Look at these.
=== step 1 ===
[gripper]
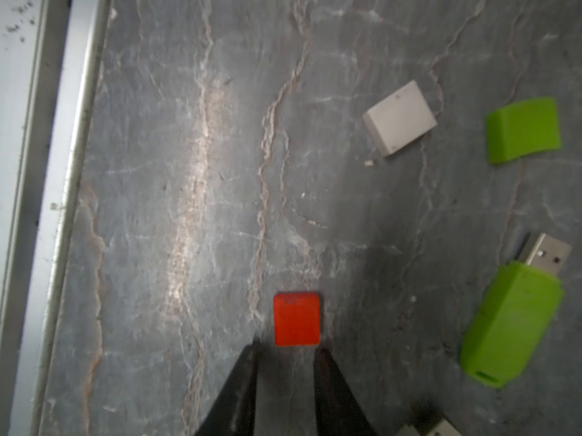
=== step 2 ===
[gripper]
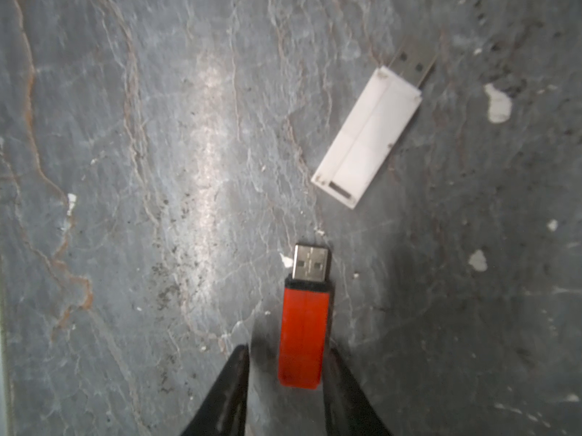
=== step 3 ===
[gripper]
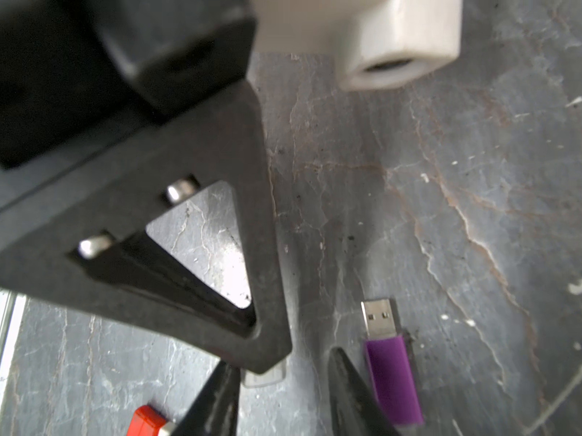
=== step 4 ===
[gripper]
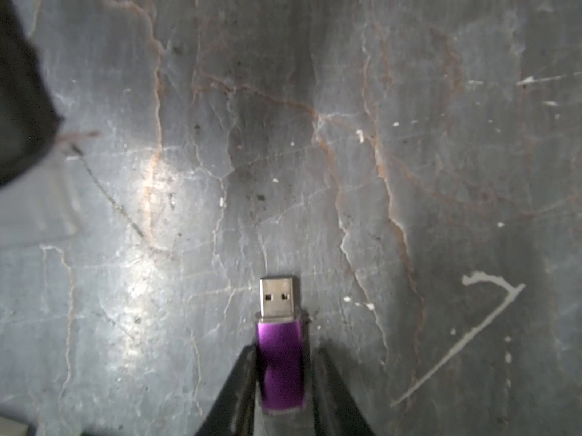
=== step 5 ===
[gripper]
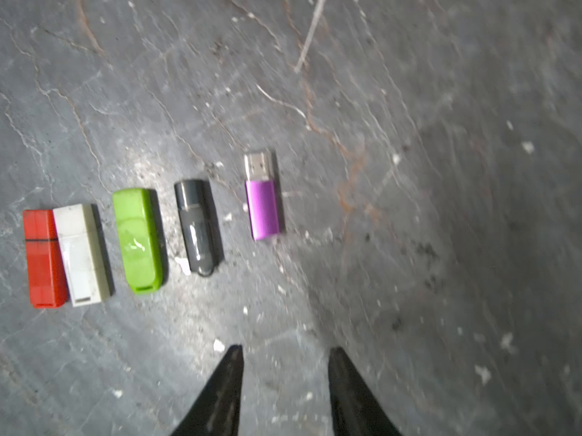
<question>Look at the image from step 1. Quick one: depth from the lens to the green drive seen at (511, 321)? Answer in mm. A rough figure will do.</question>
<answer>88</answer>
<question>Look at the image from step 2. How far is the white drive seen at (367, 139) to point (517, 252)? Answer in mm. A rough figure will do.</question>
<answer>71</answer>
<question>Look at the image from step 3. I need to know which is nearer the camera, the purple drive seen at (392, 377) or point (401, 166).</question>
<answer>purple drive seen at (392, 377)</answer>
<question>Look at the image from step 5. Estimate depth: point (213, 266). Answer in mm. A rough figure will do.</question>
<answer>157</answer>
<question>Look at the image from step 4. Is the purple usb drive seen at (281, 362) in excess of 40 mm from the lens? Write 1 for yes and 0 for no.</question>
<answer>1</answer>
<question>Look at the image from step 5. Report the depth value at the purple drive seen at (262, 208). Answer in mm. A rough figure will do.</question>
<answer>147</answer>
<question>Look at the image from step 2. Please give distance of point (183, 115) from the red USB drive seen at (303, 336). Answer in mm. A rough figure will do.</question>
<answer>90</answer>
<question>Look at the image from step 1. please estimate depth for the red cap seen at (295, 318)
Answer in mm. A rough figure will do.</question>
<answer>89</answer>
